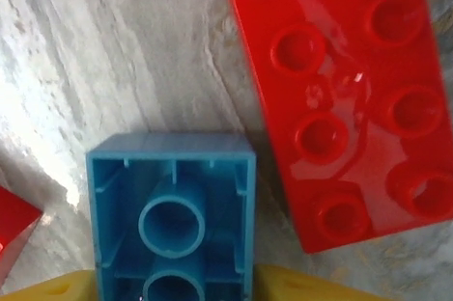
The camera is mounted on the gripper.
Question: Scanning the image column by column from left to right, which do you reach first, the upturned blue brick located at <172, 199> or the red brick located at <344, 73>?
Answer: The upturned blue brick

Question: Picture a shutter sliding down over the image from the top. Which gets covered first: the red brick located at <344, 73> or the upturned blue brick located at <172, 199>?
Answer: The red brick

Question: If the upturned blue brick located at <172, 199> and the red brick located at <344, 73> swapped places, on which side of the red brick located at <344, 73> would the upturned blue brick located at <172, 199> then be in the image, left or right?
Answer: Right

